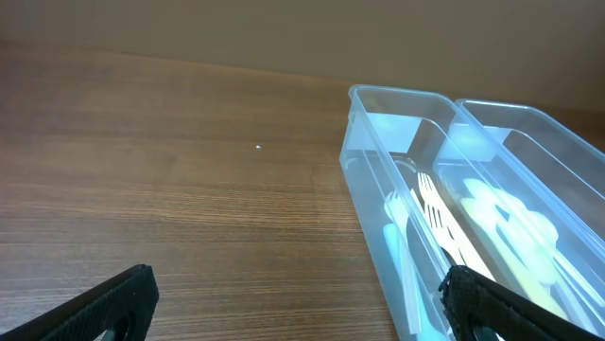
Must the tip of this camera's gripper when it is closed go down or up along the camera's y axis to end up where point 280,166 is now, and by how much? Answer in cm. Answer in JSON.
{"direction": "up", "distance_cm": 4.0}

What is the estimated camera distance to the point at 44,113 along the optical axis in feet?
1.25

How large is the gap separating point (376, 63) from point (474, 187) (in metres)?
0.33

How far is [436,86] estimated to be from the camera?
2.105 feet

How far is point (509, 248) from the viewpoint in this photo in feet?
1.07

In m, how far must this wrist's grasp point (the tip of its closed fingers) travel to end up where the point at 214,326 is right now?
0.16

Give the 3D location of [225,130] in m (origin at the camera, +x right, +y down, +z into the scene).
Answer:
(-0.105, -0.055, 0.414)

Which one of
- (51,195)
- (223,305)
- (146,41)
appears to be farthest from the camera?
(146,41)

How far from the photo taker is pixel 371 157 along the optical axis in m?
0.29

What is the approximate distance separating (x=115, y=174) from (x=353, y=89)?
0.897 ft

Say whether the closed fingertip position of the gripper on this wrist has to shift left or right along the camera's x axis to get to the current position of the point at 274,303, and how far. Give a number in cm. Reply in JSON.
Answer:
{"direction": "left", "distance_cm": 2.2}

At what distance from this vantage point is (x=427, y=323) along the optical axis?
0.21 meters

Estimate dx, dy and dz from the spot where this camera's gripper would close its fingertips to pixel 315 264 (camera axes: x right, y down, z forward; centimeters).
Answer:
(1.2, 5.0, 18.1)

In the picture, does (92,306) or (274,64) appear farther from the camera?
(274,64)

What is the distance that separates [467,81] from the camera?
0.64 metres

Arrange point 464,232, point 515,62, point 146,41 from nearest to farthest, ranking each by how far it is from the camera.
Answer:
point 464,232
point 146,41
point 515,62

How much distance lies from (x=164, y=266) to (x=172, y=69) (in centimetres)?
39.1

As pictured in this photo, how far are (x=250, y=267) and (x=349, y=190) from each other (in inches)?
5.81

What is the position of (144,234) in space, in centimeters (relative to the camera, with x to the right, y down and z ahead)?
(-14.2, 5.6, 27.3)

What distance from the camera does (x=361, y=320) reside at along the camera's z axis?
244 mm

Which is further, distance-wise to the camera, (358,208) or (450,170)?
(450,170)

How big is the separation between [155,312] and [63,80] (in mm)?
405

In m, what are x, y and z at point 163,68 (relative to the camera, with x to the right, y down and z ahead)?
(-0.241, -0.177, 0.525)

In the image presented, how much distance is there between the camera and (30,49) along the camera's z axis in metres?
0.50

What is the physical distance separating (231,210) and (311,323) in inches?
5.24

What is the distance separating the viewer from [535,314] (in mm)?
63

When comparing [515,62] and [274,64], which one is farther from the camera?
[515,62]
